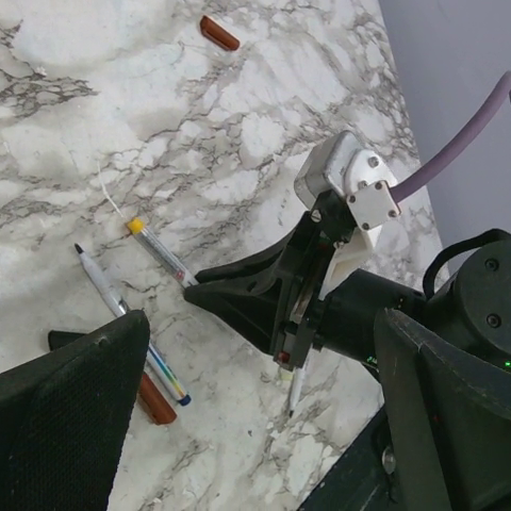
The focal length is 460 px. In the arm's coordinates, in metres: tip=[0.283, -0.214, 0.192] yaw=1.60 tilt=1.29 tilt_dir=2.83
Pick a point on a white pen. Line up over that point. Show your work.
White pen: pixel (108, 292)
Spot straight below the gripper: (27, 346)
Gap right in the image: about 0.042 m
Gap up in the image: about 0.037 m
Image right, in the arm's axes = (cos(yaw), sin(yaw)) = (cos(1.60), sin(1.60)) = (-0.029, 1.000)
Image up, in the arm's axes = (-sin(yaw), cos(yaw)) = (-1.000, -0.029)
Move = gap right * image right + gap up * image up = 0.042 * (-0.029, 1.000) + 0.037 * (-1.000, -0.029) = (-0.038, 0.041) m
Target = tip + move = (0.283, -0.214) + (-0.038, 0.041) = (0.245, -0.173) m
Distance to move = sqrt((-0.038)^2 + 0.041^2) = 0.056 m
Lined up before moving (within 0.02 m)? 0.056 >= 0.02, so no
